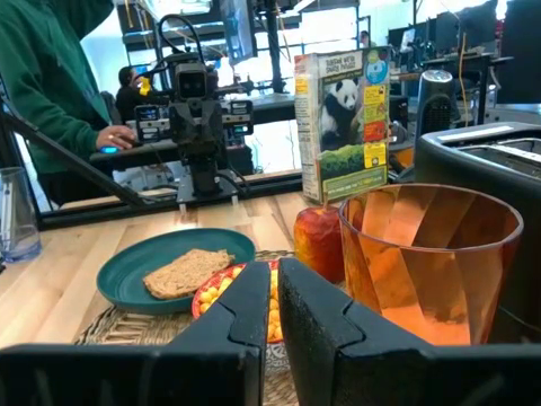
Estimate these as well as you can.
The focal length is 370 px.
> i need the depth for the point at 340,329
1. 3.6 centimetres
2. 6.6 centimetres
2. 6.6 centimetres
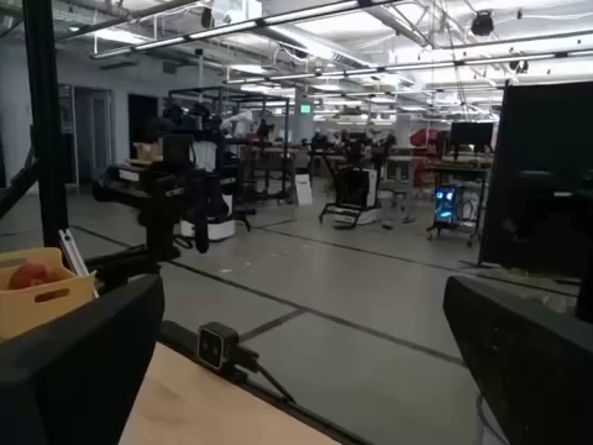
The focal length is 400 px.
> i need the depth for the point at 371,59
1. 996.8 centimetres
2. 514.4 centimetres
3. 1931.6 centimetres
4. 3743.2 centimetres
2. 514.4 centimetres
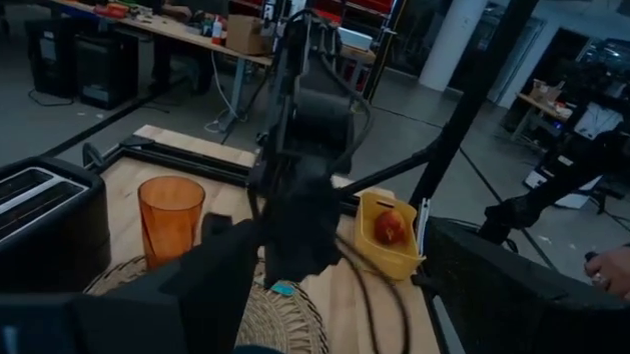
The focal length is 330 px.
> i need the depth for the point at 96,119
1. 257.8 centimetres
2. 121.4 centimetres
1. 257.8 centimetres
